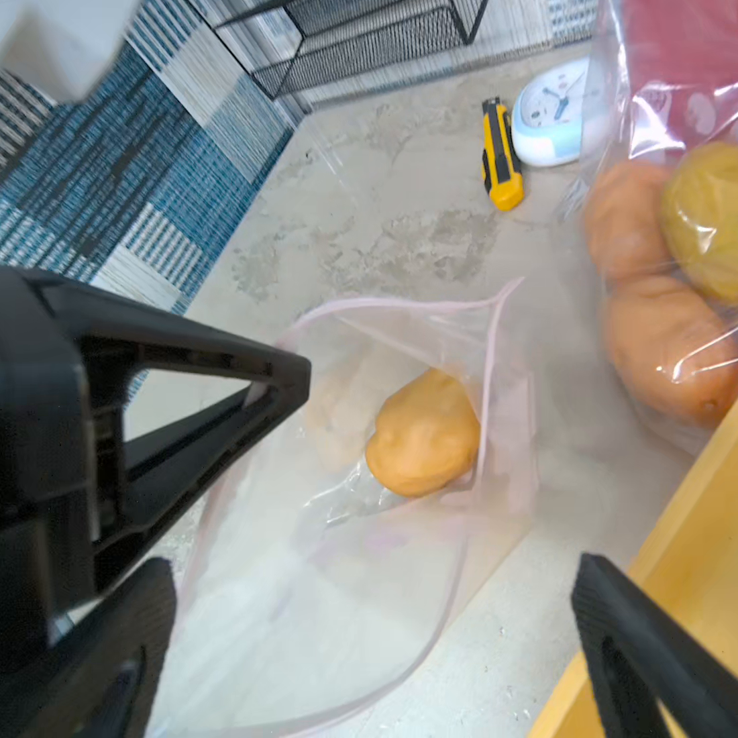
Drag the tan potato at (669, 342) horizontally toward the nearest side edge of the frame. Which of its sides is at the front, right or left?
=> right
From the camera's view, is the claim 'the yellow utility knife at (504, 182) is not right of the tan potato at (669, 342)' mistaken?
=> no
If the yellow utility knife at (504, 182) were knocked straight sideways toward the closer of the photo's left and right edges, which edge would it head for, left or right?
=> right
